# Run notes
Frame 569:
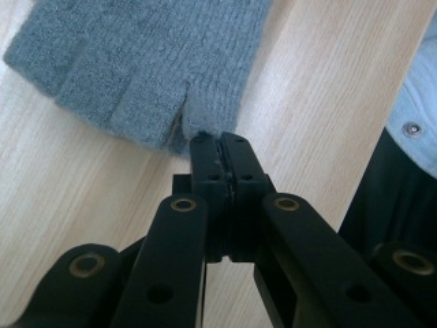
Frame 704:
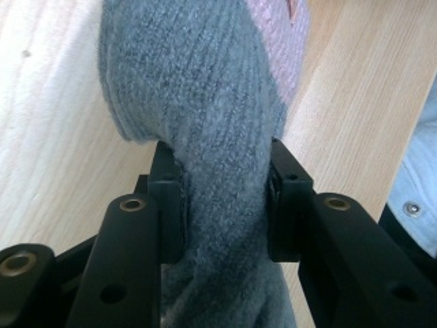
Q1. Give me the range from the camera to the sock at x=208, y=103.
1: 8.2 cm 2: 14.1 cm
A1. 1

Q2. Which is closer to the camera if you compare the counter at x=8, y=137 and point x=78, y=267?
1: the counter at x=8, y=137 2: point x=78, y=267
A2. 2

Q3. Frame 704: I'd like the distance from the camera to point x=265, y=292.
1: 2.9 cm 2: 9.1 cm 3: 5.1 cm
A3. 2

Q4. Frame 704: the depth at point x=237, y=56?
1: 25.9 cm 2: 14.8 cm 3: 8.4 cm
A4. 3

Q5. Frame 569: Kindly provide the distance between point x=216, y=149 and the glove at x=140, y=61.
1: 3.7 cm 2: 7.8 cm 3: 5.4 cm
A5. 3

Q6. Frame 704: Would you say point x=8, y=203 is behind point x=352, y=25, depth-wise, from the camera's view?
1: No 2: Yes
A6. 1

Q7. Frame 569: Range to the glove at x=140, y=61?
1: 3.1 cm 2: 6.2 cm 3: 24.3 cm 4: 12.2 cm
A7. 4

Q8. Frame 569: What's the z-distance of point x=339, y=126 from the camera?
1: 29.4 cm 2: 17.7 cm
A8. 2

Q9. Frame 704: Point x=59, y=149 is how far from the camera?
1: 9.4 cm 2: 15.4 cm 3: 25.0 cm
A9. 2

